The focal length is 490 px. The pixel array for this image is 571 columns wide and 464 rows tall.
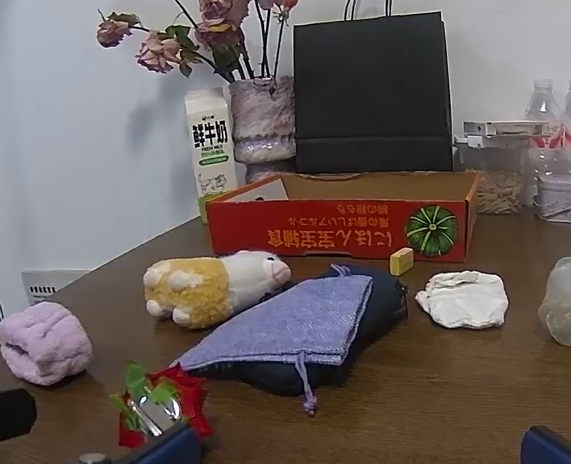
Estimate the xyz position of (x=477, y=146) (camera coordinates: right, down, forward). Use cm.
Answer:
(28.2, -13.6, 69.9)

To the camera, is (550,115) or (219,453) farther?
(550,115)

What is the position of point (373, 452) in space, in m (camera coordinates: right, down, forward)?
(0.045, 0.117, 0.242)

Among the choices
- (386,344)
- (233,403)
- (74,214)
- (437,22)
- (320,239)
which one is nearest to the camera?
(233,403)

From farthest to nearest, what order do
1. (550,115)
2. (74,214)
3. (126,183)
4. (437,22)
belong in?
(74,214) → (126,183) → (550,115) → (437,22)

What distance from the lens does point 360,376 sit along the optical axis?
0.32 meters

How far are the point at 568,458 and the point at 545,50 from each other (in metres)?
0.83

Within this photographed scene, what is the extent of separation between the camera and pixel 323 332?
12.21 inches

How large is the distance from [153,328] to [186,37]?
0.60 m

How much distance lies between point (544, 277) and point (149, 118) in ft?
2.91

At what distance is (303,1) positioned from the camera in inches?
34.26

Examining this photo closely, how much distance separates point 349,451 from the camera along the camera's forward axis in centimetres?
24.7

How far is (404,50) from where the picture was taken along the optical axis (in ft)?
2.36

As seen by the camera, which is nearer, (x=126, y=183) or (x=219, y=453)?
(x=219, y=453)

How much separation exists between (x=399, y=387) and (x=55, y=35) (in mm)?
1230

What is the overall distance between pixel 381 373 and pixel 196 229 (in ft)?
1.84

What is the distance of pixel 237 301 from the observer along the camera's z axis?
427mm

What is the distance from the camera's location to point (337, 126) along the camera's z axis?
0.80m

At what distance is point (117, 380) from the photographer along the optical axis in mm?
356

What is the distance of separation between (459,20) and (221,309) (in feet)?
2.19

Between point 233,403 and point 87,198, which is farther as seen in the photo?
point 87,198

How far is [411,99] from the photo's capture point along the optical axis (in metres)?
0.73

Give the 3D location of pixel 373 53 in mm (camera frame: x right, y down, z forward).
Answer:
(130, -288, 744)
